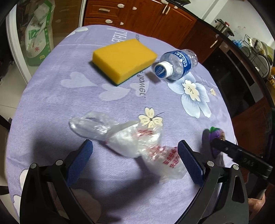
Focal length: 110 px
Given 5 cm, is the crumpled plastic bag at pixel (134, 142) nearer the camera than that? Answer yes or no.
No
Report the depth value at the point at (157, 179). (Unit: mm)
118 mm
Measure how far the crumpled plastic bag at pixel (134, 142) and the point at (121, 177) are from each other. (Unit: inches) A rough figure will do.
2 in
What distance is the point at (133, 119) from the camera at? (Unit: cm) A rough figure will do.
15 cm
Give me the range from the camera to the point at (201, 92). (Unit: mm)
256 mm
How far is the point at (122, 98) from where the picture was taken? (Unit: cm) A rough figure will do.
16 cm
